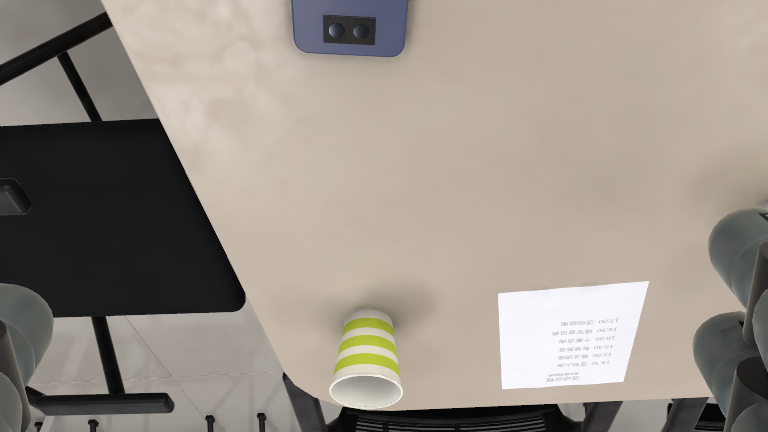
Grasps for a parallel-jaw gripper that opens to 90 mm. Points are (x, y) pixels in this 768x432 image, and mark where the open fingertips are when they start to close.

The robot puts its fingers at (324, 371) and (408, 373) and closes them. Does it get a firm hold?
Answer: Yes

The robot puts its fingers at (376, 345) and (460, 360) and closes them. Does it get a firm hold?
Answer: No

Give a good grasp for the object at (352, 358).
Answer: [[323, 363], [410, 366]]

